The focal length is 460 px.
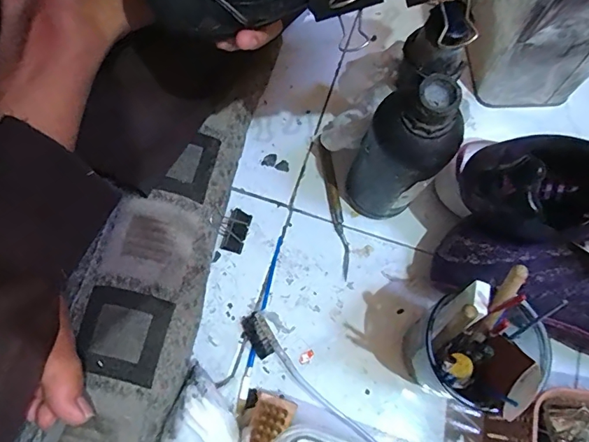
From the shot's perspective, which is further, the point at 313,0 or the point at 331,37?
the point at 331,37

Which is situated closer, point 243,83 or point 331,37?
point 243,83

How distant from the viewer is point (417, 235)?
45.8 centimetres

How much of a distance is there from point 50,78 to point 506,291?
35.9cm

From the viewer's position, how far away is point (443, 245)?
1.322 ft

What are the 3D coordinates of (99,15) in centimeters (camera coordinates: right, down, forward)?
(-14.8, -15.6, 34.8)

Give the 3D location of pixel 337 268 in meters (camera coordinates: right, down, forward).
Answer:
(0.042, 0.047, 0.445)

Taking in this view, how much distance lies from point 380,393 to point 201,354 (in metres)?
0.164

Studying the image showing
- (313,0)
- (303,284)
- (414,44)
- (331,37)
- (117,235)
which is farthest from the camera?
(331,37)

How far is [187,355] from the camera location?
1.258 ft

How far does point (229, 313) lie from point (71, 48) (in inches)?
10.04

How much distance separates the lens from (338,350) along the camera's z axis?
1.380 feet

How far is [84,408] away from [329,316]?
215mm

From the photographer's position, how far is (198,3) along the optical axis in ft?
0.889

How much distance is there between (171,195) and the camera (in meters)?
0.408

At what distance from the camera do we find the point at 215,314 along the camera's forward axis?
427mm

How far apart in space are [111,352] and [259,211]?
0.184m

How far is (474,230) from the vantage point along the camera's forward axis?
1.266ft

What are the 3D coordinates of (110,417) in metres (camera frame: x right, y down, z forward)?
(-0.141, 0.150, 0.349)

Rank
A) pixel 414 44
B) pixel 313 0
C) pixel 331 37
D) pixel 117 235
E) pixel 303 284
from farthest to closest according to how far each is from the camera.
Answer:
pixel 331 37 > pixel 303 284 > pixel 117 235 > pixel 414 44 > pixel 313 0

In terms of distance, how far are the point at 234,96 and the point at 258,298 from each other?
199mm

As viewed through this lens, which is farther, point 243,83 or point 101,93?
point 243,83

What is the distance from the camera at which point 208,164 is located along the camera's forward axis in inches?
16.71
